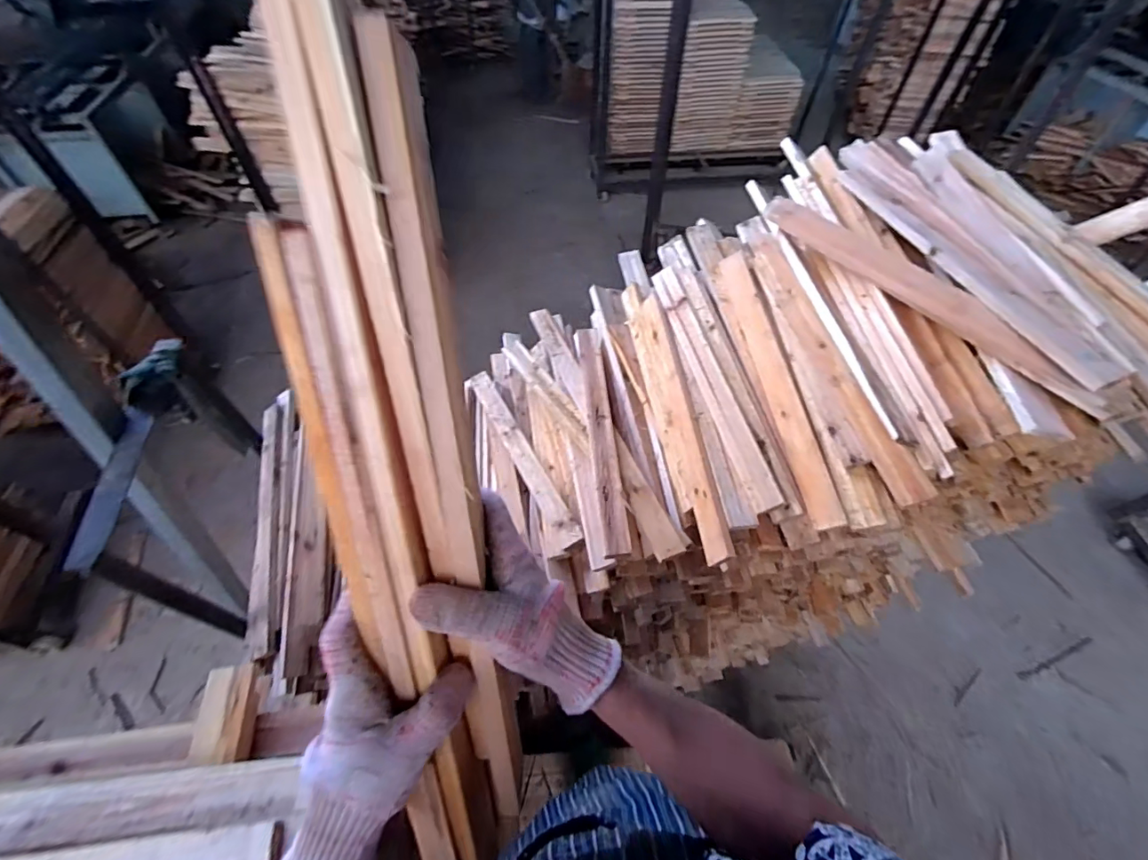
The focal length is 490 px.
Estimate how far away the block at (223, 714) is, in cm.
48.8
